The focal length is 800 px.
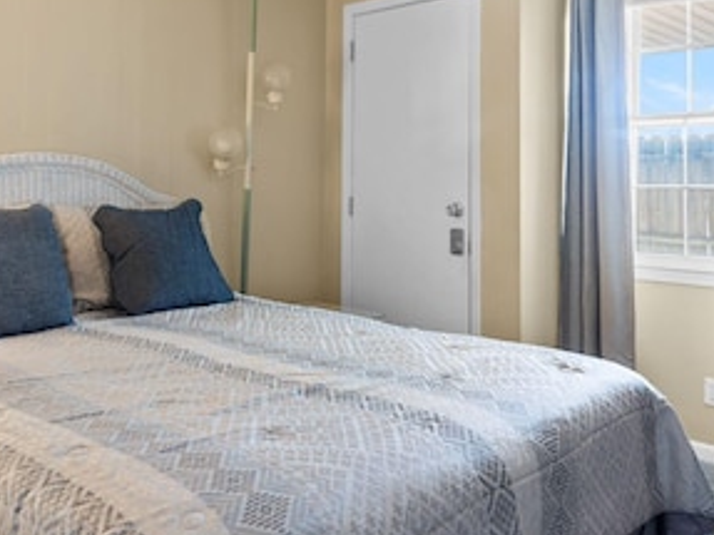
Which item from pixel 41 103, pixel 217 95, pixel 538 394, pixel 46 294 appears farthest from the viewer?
pixel 217 95

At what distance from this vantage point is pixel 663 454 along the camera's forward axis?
81.9 inches

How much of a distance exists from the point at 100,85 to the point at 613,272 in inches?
93.1

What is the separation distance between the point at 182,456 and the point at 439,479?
1.46 ft

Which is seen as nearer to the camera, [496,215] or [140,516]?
[140,516]

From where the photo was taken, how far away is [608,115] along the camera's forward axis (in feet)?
11.6

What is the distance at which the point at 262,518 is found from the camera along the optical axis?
123cm

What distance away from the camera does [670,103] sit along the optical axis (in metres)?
3.65

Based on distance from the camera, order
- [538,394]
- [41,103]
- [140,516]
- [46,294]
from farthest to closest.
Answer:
[41,103]
[46,294]
[538,394]
[140,516]

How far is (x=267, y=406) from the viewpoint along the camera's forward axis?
1688 mm

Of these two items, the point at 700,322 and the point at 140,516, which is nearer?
the point at 140,516

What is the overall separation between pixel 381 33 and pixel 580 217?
4.44ft

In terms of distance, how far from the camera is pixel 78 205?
3121 millimetres

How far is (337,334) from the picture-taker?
2.43 metres

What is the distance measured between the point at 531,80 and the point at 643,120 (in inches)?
23.2

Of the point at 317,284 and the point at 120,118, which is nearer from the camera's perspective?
the point at 120,118

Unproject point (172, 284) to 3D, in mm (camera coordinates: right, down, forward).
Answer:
(-659, 55, 2841)

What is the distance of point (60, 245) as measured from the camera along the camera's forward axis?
2793 millimetres

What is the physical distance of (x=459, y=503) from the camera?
1445mm

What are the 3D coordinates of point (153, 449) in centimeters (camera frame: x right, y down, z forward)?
(-36, 31, 143)

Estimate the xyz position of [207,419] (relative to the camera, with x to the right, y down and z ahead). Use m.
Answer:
(-0.30, 0.29, 1.59)

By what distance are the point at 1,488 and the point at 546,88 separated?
2.96 metres

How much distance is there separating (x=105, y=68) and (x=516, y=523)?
258cm
